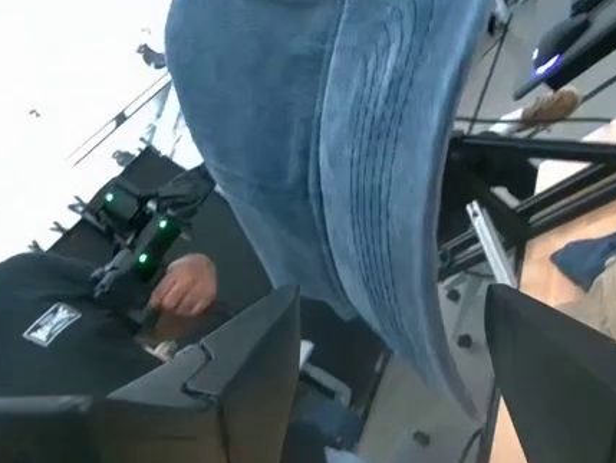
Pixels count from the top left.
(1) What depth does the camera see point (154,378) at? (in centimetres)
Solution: Roughly 7 centimetres.
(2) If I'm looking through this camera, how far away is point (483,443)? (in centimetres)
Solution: It's about 52 centimetres away.
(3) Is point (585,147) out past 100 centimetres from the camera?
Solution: No.
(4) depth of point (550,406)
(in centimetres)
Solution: Depth: 8 centimetres.
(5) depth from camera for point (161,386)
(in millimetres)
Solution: Point (161,386) sits about 63 millimetres away.
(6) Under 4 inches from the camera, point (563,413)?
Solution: Yes.
